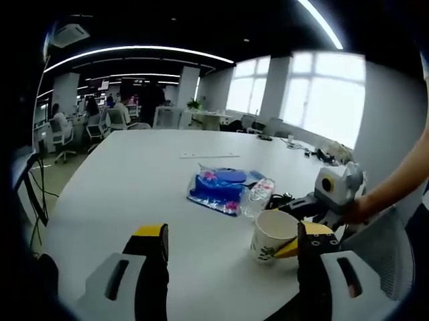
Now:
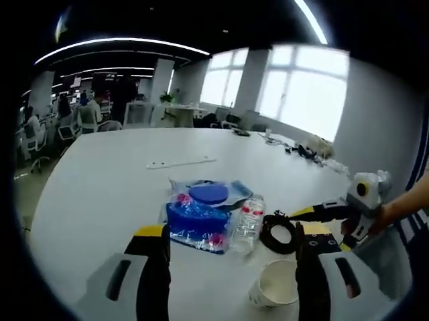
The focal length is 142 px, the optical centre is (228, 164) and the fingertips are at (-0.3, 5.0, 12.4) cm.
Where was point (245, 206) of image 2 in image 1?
[258, 183]
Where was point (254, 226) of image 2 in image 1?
[263, 195]
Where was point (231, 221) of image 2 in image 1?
[245, 191]
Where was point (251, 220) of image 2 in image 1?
[261, 192]
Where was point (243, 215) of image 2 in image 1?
[256, 188]
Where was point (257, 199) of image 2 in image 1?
[269, 180]
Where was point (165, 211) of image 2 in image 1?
[194, 181]
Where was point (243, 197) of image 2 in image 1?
[258, 180]
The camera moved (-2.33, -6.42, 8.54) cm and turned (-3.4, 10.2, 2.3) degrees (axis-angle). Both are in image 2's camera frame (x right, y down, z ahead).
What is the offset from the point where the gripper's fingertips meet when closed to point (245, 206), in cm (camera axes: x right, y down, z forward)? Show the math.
Same point in image 1: (258, 183)
Lens distortion: small
With the camera's turn undone = (258, 183) rotated by (3.4, -10.2, -2.3) degrees = (233, 173)
Disparity in y = 173 − 206 = -33 px
Pixels from centre = 173 − 164 = 9 px
Depth = (focal length × move down − pixels from centre × move ahead) / disparity = (142 × (-6.42) − 9 × 8.54) / (-33) = (-911.64 − 76.86) / (-33) = -988.5 / (-33) = 30.0 cm
Right of the camera ≈ 3.7 cm
Down from the camera ≈ 9.2 cm
Offset = (right, down, depth) − fingertips = (3.7, 9.2, 30.0) − (-0.3, 5.0, 12.4) = (4.0, 4.2, 17.6) cm
Would closing now pinch that exact spot? no
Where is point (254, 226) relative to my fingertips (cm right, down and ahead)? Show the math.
Same point in image 1: (263, 195)
Lens distortion: too large to triangulate
Depth ≈ 24.3 cm
Right of the camera ≈ 4.7 cm
Down from the camera ≈ 11.4 cm
Offset = (right, down, depth) − fingertips = (4.7, 11.4, 24.3) − (-0.3, 5.0, 12.4) = (5.0, 6.4, 11.9) cm
Would closing now pinch that exact spot? no
